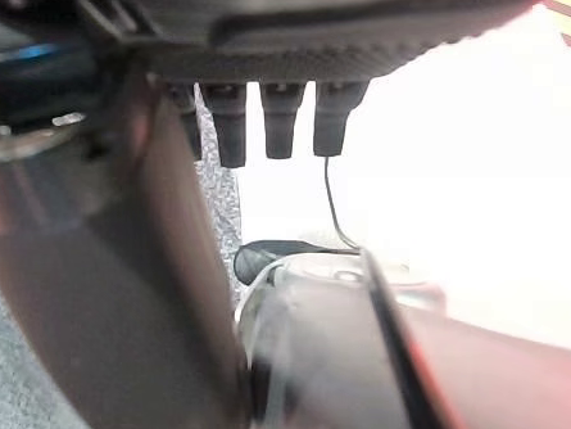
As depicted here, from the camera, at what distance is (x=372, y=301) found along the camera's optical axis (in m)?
0.125

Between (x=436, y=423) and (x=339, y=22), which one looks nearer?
(x=339, y=22)

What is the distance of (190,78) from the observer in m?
0.068

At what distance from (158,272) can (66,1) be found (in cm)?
4.2

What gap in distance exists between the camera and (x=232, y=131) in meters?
0.134

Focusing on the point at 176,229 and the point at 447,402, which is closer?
the point at 176,229

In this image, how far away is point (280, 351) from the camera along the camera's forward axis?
0.381ft

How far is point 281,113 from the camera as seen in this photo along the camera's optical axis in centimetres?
13.6

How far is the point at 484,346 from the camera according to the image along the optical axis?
134 millimetres

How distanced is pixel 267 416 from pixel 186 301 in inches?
2.05

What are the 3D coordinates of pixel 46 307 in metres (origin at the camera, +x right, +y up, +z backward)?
(-0.039, -0.015, -0.060)

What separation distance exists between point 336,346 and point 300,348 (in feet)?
0.034

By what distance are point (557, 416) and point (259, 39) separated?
0.362 ft

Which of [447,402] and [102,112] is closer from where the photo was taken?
[102,112]

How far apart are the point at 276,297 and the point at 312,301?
0.049 feet

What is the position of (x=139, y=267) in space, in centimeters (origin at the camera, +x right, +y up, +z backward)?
(-2.4, -0.8, -6.1)

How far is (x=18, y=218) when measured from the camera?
0.161ft

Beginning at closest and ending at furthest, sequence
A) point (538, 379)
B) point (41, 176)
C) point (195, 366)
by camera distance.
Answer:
point (41, 176) < point (195, 366) < point (538, 379)

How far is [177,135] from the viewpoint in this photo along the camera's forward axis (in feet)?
0.209

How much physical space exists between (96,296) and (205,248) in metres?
0.021

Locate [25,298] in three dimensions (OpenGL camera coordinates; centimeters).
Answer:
(-4.1, -1.3, -5.8)

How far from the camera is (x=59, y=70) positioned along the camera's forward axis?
48 millimetres

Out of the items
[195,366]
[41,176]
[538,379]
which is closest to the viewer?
[41,176]
